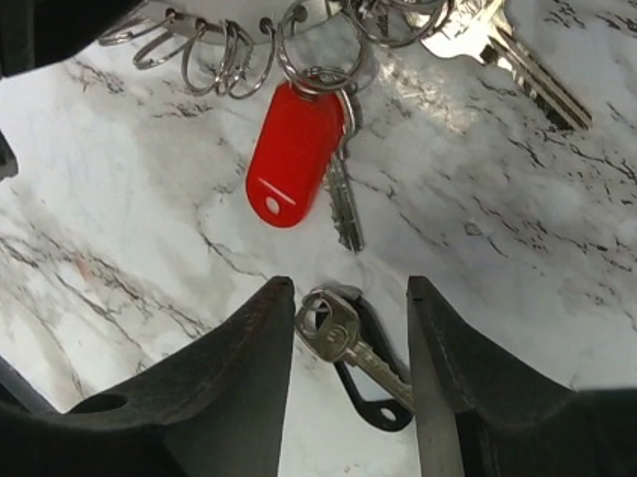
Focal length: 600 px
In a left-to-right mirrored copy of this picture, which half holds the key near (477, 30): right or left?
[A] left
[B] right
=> A
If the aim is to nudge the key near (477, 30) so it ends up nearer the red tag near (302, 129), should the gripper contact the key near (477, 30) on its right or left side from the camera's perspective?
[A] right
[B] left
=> A
